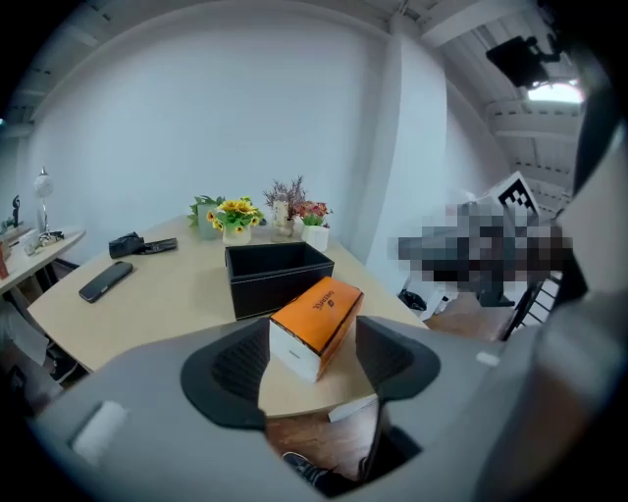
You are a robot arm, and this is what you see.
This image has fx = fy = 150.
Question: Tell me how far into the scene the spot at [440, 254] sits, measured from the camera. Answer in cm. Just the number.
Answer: 13.9

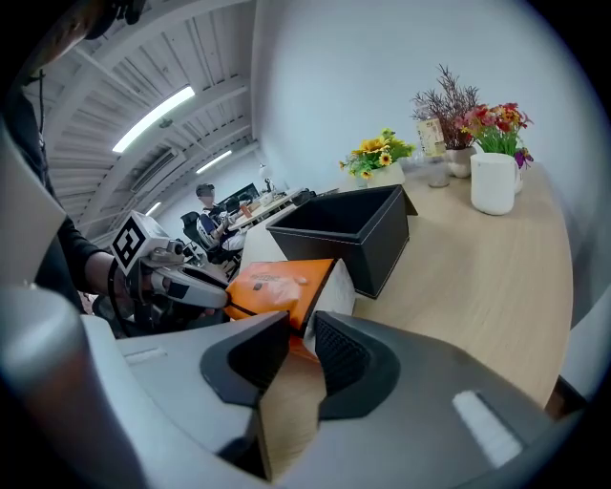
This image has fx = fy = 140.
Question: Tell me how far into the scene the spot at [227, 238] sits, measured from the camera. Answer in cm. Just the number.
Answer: 178.6

